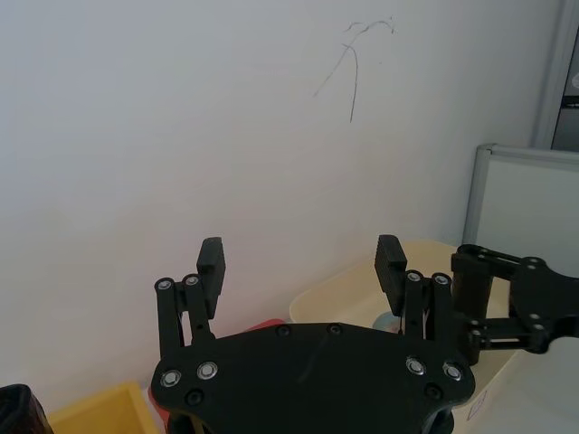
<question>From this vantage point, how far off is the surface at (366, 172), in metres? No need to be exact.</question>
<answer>0.62m.</answer>
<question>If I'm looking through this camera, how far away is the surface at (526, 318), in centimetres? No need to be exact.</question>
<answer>27cm.</answer>
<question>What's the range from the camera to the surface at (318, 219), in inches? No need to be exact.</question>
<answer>23in.</answer>
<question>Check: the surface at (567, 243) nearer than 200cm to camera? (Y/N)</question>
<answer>Y.</answer>
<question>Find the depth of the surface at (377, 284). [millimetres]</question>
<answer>658mm.</answer>
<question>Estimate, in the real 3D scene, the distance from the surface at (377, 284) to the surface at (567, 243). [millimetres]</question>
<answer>453mm.</answer>
